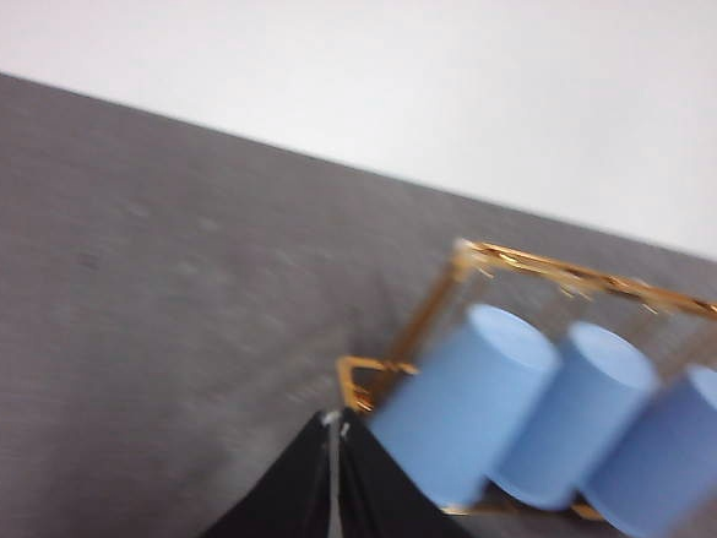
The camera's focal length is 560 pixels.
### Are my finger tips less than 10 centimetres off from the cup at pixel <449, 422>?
No

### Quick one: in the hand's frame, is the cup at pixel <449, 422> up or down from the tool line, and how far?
11.3 centimetres down

